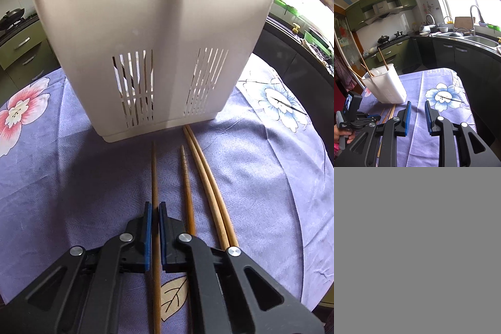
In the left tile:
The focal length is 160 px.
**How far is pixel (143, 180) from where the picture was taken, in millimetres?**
Roughly 145 millimetres.

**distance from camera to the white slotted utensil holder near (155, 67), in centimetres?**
Roughly 8.5 centimetres.

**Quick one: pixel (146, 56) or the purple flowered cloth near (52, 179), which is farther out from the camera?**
The purple flowered cloth near (52, 179).

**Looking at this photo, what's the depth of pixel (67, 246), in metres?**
Roughly 0.114 metres.

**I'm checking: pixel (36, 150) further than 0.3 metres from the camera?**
No.

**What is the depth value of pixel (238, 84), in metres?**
Roughly 0.211 metres.

